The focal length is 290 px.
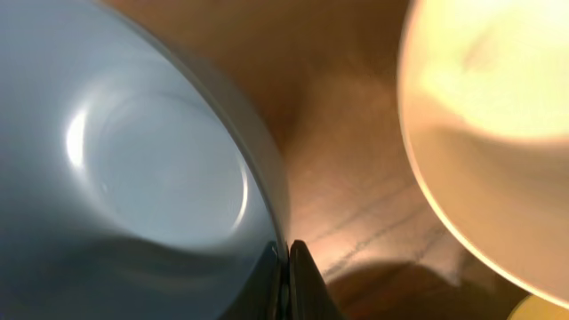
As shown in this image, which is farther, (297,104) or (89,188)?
(297,104)

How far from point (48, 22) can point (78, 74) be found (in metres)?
0.023

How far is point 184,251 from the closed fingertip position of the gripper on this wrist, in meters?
0.082

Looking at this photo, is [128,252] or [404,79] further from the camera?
[128,252]

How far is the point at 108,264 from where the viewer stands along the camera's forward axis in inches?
6.03

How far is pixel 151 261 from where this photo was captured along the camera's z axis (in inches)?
6.15

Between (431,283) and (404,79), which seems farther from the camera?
(431,283)

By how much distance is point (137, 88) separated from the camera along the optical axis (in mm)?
138

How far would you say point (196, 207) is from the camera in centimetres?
15.1

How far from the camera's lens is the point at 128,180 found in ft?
0.498

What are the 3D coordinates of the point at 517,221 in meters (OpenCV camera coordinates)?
(0.113, 0.030, 0.137)

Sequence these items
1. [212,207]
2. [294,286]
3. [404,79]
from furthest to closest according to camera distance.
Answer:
[212,207] > [404,79] > [294,286]

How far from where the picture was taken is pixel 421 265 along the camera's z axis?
17.9cm

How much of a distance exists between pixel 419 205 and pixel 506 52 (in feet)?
0.309

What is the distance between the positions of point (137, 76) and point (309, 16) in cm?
10.6

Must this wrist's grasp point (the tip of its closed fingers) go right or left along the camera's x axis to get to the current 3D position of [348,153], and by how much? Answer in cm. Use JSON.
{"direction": "right", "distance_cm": 4.2}

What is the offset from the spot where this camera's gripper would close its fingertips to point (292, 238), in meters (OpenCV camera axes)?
(0.008, 0.021, 0.107)

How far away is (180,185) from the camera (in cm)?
14.9

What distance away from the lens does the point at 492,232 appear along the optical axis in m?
0.123

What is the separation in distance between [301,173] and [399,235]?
0.238 feet

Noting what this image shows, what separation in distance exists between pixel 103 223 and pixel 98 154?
0.039m

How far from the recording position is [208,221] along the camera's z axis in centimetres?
15.2

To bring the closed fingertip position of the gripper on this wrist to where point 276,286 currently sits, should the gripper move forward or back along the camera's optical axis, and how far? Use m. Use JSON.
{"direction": "back", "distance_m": 0.023}

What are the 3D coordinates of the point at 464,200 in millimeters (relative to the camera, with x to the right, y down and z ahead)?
(85, 19, 133)

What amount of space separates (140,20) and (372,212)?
214 mm

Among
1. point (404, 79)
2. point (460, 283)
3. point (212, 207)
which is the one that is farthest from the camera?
point (460, 283)

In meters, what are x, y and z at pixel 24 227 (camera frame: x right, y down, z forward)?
(-0.126, 0.033, 0.140)
